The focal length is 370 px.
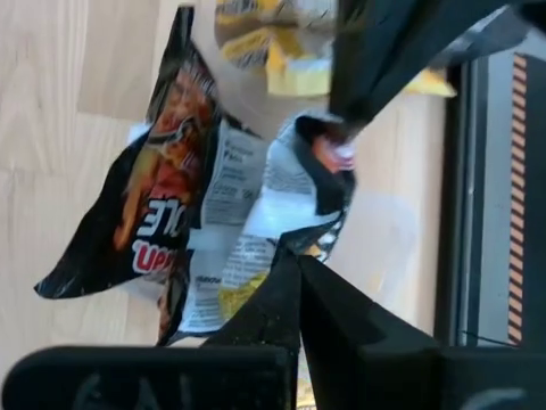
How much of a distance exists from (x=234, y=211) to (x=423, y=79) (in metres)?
0.137

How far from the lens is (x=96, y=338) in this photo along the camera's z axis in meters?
0.247

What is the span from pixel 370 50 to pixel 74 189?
0.696ft

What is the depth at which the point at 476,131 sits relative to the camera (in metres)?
0.384

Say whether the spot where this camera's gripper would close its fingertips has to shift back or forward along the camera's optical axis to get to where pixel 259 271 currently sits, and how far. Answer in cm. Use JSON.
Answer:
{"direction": "forward", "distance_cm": 4.3}

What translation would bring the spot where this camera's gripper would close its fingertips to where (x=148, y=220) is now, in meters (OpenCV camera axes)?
(-0.064, -0.012, 0.059)

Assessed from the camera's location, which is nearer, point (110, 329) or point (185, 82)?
point (185, 82)

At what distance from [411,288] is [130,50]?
327mm

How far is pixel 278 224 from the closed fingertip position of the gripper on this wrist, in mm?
38

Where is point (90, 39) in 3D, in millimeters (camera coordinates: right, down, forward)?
(-129, -116, 253)

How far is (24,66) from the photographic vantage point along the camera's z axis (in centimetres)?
23.5

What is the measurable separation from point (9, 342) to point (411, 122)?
0.383 meters

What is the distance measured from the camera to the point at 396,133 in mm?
368

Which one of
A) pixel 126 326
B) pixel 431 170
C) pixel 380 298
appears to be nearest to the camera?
pixel 126 326

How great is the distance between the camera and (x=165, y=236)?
6.91 inches

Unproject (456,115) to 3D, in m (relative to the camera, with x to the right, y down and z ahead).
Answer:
(0.190, -0.092, 0.387)

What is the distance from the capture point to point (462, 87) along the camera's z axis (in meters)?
0.386

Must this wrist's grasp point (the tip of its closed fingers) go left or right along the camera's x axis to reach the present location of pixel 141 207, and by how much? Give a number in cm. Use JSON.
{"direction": "left", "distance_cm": 6.6}

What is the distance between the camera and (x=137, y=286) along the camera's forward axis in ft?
0.857

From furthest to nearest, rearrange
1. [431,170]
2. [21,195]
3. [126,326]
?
[431,170]
[126,326]
[21,195]

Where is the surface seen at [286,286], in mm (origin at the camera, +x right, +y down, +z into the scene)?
(3, 18, 83)

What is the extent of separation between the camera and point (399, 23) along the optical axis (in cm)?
12.0

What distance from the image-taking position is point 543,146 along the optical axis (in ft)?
5.929

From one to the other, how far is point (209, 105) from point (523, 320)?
78.27 inches

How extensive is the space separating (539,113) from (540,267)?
28.91 inches

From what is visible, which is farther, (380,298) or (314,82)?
(380,298)

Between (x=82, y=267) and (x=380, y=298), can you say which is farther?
(x=380, y=298)
